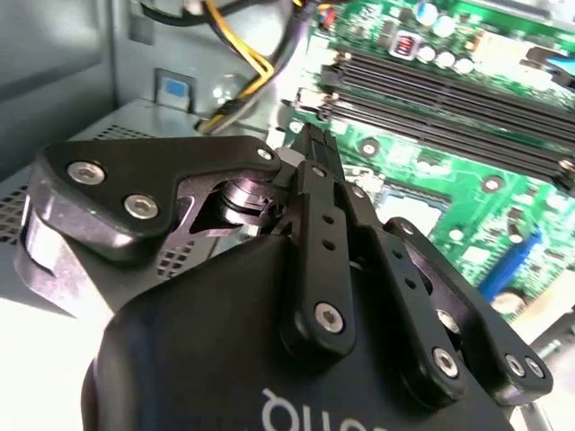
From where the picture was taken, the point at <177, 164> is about 9.3 cm away.
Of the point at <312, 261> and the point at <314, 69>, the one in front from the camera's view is the point at <312, 261>.
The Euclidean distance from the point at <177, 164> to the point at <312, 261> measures 4.3 cm.
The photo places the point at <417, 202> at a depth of 21.6 cm.
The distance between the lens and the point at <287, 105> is 20.8 cm.
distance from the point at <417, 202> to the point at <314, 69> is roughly 10.0 cm
